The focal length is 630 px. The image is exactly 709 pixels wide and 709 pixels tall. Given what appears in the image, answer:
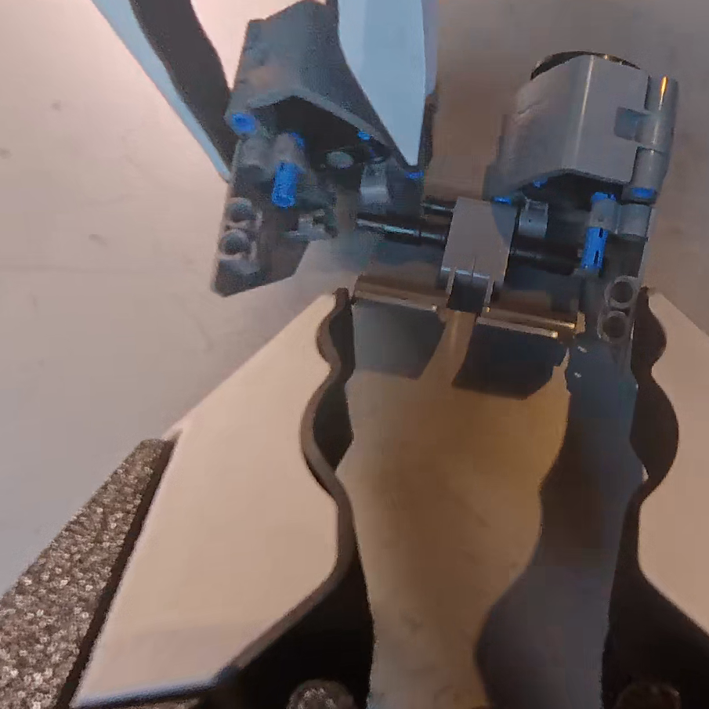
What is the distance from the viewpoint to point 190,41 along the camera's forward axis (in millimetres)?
148

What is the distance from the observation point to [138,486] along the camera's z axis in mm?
92

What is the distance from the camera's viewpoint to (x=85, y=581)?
3.13 inches

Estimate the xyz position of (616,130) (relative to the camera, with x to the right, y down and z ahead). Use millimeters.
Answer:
(56, -48, 124)

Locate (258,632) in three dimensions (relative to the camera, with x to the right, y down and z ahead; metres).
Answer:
(-0.009, 0.029, 0.069)

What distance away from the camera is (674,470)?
0.079 meters

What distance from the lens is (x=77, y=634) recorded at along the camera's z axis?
0.074m

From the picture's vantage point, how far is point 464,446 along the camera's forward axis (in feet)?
0.504

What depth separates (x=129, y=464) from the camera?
0.096 metres

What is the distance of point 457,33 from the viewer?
0.193 m

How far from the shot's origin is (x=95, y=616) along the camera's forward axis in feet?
0.247
